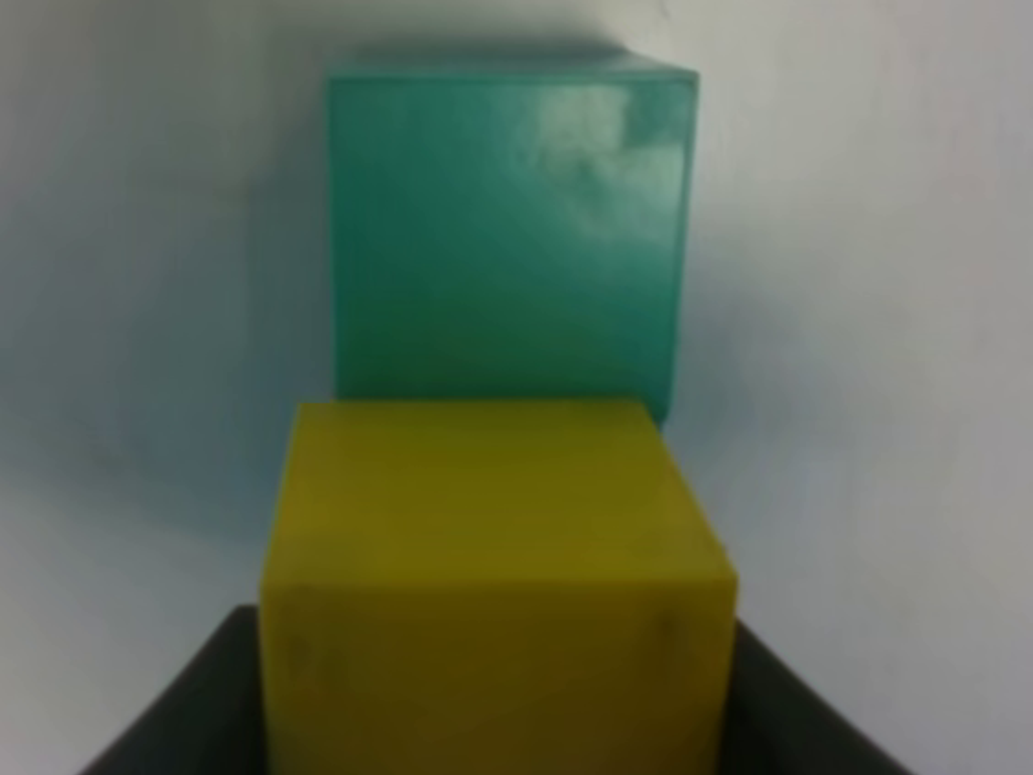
Judging by the image, how wide do you think the teal-green cube seen at column 510, row 195 is? Tell me briefly.
Answer:
Probably around 4.3 centimetres.
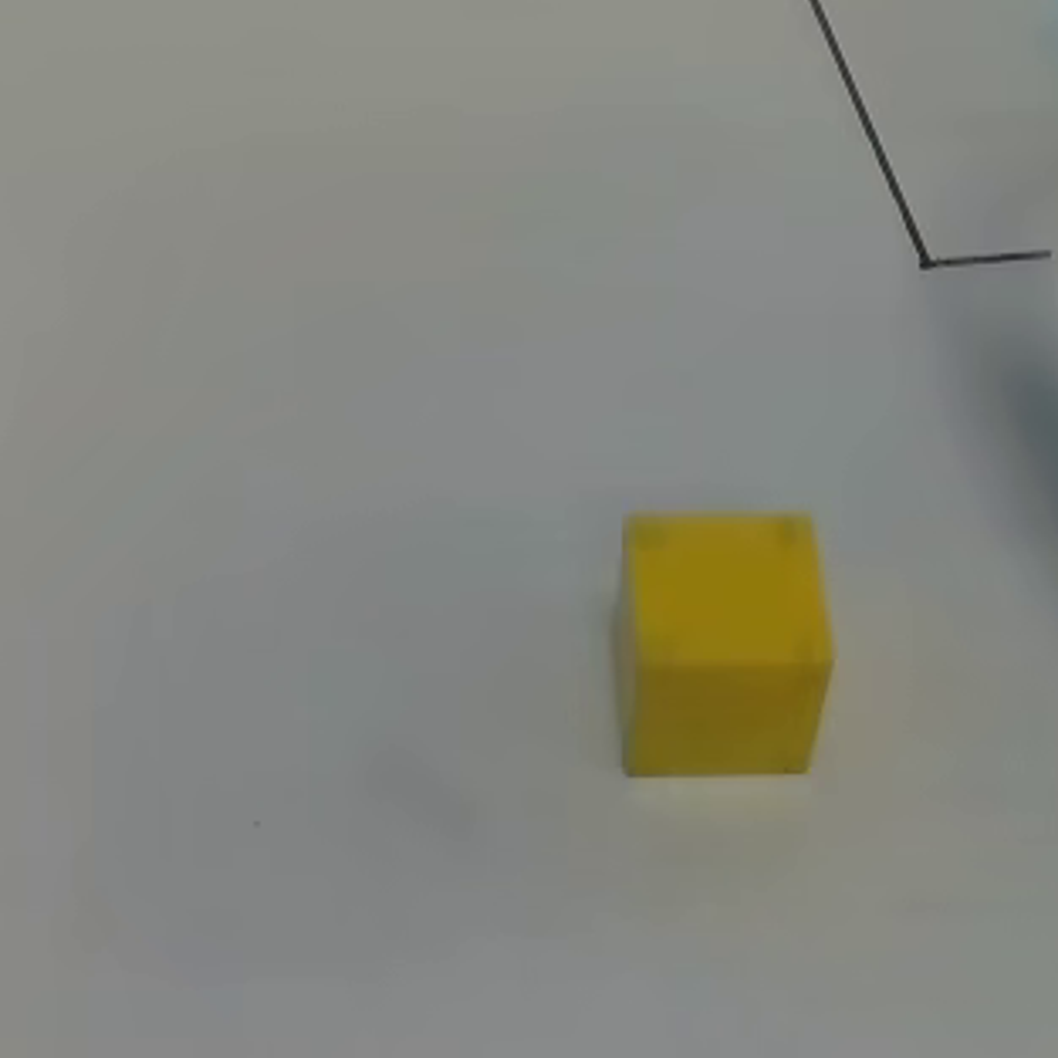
Judging by the image, how wide do you think the yellow cube seen at column 725, row 640 is? Tell me briefly.
Answer:
Probably around 4.3 centimetres.
